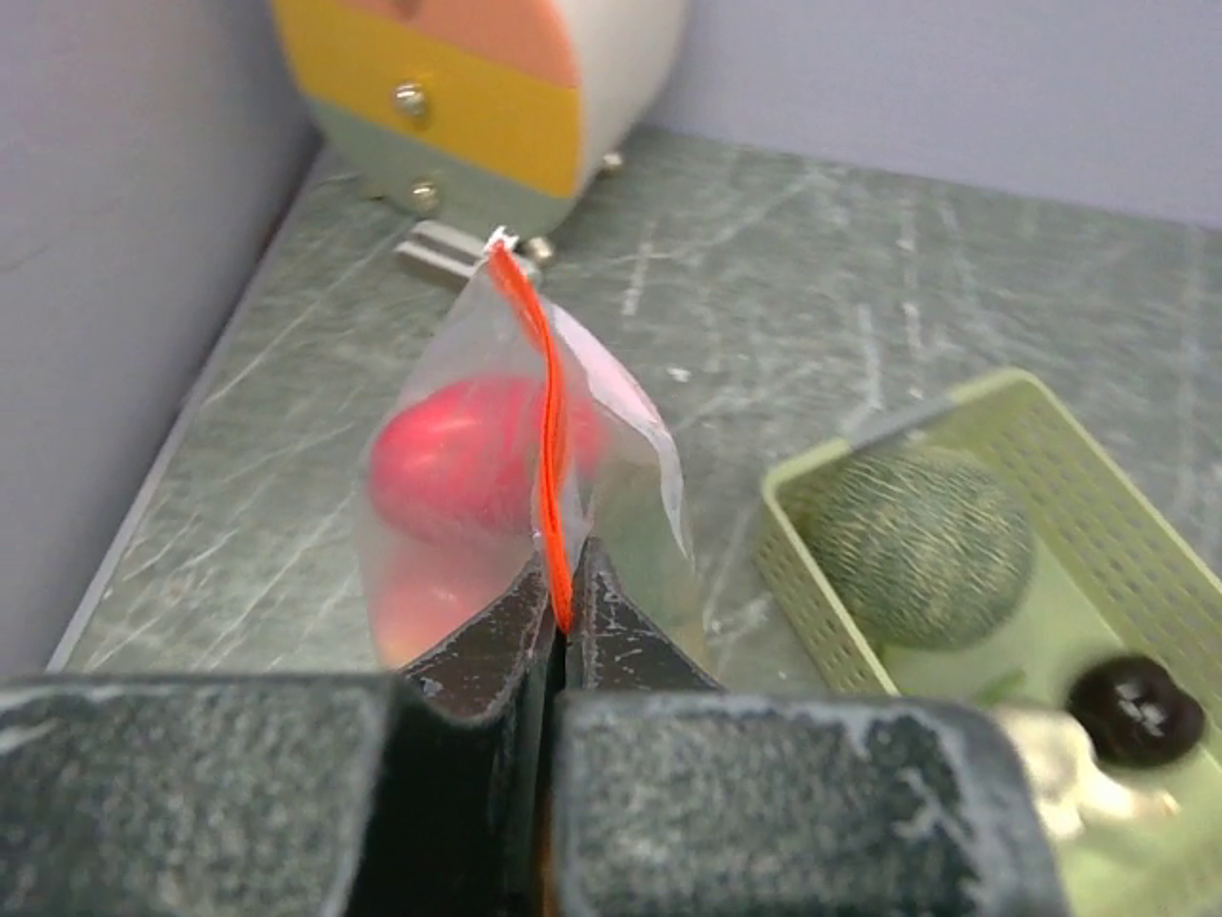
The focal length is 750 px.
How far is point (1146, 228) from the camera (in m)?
0.672
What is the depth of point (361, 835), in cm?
3.0
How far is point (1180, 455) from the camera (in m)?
0.553
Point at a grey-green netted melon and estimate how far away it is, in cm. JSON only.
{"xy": [923, 543], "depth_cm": 37.3}
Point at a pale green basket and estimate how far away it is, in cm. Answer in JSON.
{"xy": [1117, 581], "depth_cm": 46.1}
